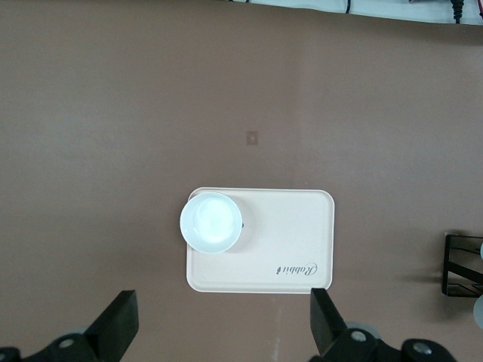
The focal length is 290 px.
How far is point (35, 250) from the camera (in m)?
0.612
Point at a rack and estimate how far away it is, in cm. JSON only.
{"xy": [459, 265], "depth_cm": 58.8}
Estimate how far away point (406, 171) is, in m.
0.619
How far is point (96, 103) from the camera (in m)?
0.609
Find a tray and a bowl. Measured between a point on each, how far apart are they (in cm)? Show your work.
Tray: pixel (290, 249), depth ≈ 61.8 cm
Bowl: pixel (211, 222), depth ≈ 59.9 cm
Offset in the image plane ≈ 17.6 cm
Depth offset = 61.8 − 59.9 = 1.9 cm
Total distance = √(offset in the image plane² + depth offset²) = √(17.6² + 1.9²) = 17.7 cm
